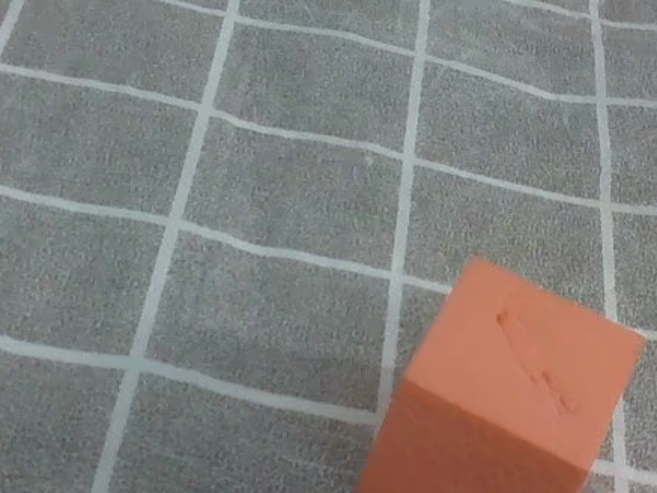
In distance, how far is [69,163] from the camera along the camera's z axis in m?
0.283

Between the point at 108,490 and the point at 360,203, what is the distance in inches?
3.68

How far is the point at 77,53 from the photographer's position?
309 millimetres

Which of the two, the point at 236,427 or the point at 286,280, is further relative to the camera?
the point at 286,280

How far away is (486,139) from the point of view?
1.050 ft

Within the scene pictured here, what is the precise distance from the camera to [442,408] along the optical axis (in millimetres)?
215

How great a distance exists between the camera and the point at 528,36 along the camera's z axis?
0.355 metres

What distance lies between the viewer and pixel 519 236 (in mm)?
298

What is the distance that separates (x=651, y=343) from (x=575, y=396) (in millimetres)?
70

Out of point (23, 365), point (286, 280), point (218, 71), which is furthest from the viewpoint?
point (218, 71)

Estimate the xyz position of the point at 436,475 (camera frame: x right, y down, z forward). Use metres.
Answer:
(0.018, 0.038, 0.224)

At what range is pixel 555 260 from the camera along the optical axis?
295 millimetres

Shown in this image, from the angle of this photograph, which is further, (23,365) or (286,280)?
(286,280)

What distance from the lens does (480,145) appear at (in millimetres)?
318

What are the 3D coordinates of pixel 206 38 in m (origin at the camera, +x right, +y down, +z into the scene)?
(-0.029, -0.049, 0.323)

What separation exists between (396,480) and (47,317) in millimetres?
72

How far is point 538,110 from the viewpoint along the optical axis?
33.3 centimetres

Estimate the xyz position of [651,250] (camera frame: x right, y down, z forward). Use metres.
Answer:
(0.073, 0.001, 0.305)

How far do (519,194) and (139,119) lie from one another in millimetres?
87

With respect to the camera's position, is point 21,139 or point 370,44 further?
point 370,44

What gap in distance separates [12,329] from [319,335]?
0.058 m

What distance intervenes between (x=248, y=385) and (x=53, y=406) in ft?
0.117

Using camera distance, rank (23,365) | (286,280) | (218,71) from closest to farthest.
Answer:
1. (23,365)
2. (286,280)
3. (218,71)
